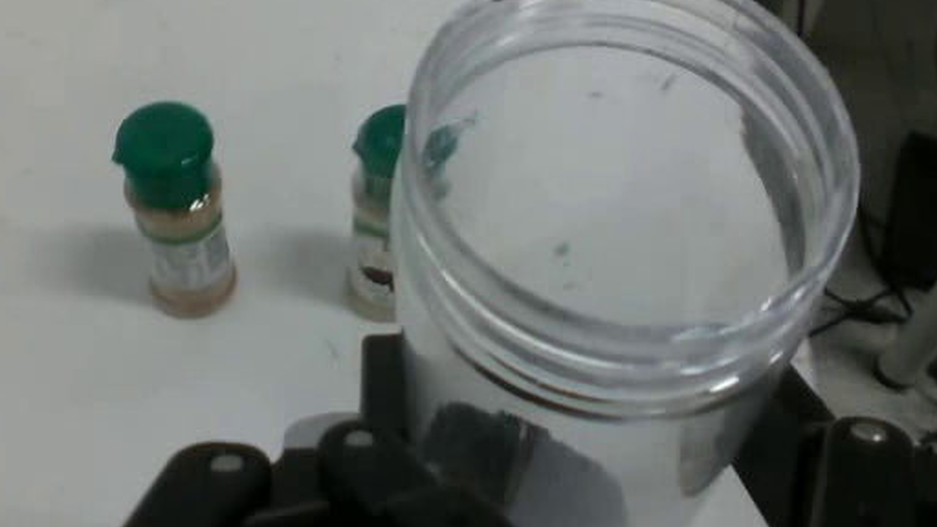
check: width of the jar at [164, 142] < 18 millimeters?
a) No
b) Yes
a
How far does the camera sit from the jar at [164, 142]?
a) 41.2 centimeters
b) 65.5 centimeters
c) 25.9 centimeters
a
